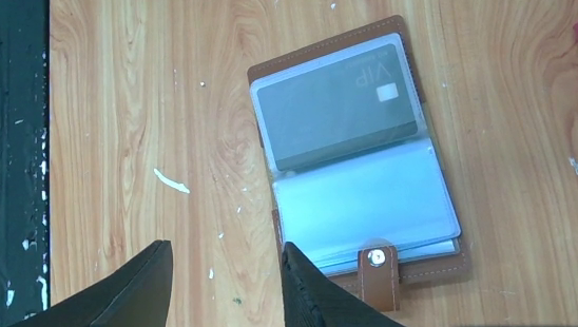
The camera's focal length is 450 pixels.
[request] Of the two, the spot at (201, 243) and the spot at (418, 271), which is closest to the camera? Tell me briefly.
[reply] The spot at (418, 271) is in front.
[request] From where this photo was taken, how far away is the spot at (495, 162)? (Unit: centimetres) Tell me briefly.
[reply] 26.6 cm from the camera.
[request] What is the depth value of the spot at (358, 161)? (Unit: centimetres) Tell me briefly.
[reply] Looks like 27.4 cm.
